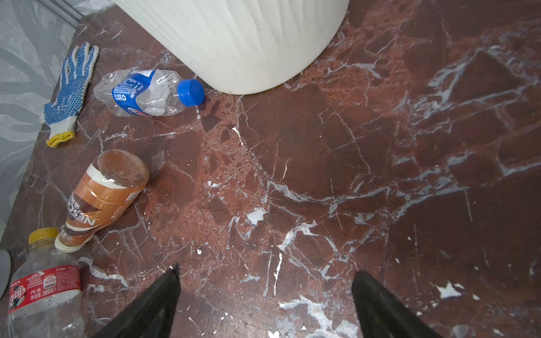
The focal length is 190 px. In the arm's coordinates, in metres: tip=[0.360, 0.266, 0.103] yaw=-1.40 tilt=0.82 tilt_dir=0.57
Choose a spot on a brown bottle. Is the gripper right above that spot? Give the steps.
Brown bottle: pixel (113, 181)
Going straight down, the gripper lands at: (299, 255)
Gap right in the picture ≈ -0.187 m
Gap up in the picture ≈ 0.070 m
Picture right, in the arm's axes = (cos(yaw), sin(yaw)) = (cos(-1.40), sin(-1.40)) = (0.170, -0.985)
Picture up, in the arm's axes = (-sin(yaw), cos(yaw)) = (0.985, 0.170)
Move = gap right × picture right + gap up × picture up = -0.187 × (0.170, -0.985) + 0.070 × (0.985, 0.170) = (0.037, 0.196) m
New position = tip + move = (0.360, 0.266) + (0.037, 0.196) = (0.397, 0.462) m
Length of the move = √(0.037² + 0.196²) = 0.199 m
Lined up (within 0.02 m)? 0.199 ≥ 0.02, so no
